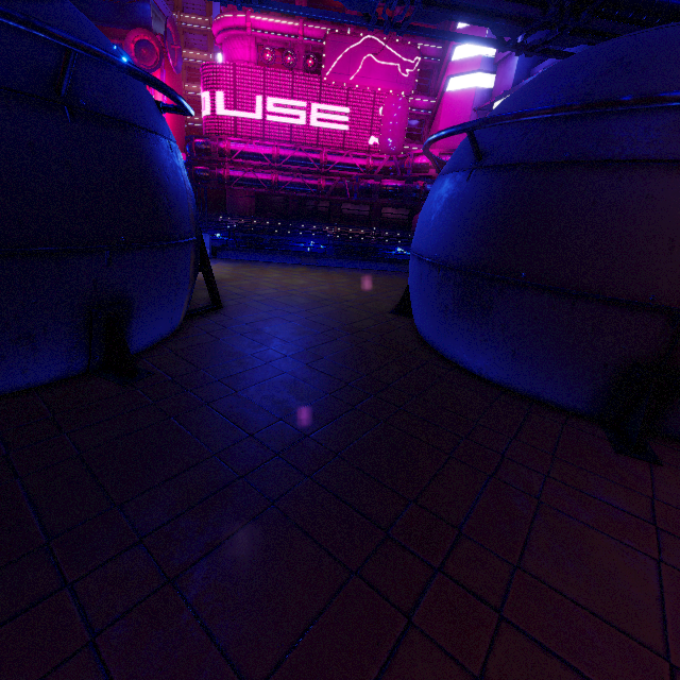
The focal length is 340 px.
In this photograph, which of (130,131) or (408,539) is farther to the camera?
(130,131)

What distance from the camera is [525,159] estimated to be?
462cm

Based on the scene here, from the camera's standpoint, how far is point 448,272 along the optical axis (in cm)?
561

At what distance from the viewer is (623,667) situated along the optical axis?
204cm

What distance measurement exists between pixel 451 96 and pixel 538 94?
121ft

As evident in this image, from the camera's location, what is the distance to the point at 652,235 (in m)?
3.72

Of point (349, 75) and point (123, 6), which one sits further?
point (123, 6)

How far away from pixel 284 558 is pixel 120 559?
1.13m

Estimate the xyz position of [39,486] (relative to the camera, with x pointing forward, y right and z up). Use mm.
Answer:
(2885, -2547, -1240)

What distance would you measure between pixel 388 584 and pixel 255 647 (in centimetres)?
92

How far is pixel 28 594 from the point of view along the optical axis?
2.12m

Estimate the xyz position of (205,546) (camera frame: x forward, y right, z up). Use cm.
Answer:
(252, -100, -153)

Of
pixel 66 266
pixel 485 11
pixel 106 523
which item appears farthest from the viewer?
pixel 485 11

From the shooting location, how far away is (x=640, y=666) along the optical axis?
6.75ft

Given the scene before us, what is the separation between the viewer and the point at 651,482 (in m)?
3.63

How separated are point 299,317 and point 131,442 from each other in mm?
4862

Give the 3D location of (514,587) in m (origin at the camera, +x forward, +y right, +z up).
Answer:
(2.44, 1.26, -1.78)

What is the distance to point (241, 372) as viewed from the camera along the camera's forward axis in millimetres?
5121

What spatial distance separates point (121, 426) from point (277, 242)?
82.9 feet

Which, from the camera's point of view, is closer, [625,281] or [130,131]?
[625,281]

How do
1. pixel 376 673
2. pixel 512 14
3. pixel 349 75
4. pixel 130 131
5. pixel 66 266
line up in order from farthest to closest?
1. pixel 349 75
2. pixel 512 14
3. pixel 130 131
4. pixel 66 266
5. pixel 376 673

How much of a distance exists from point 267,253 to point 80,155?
48.2 ft

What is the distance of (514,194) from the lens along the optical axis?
466 centimetres
